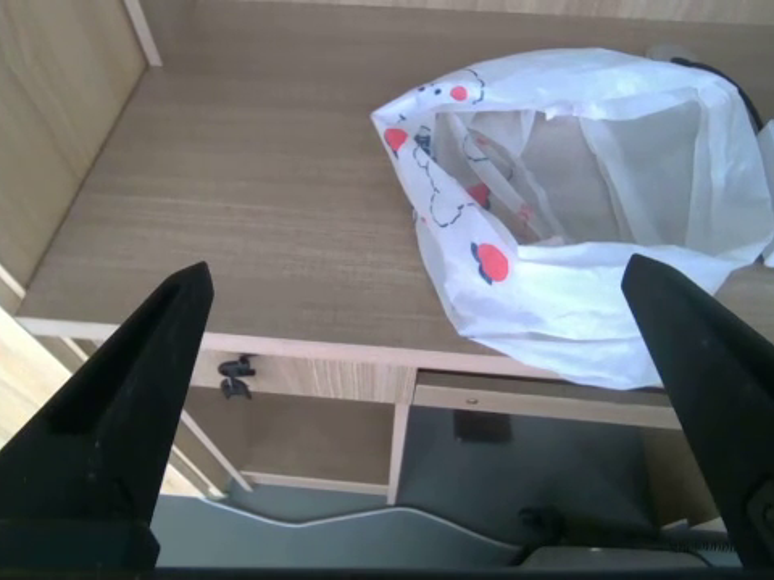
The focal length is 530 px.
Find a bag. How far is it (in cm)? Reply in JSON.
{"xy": [576, 153], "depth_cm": 49.1}
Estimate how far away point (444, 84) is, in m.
0.422
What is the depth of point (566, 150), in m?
0.493
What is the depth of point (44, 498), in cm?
7.1
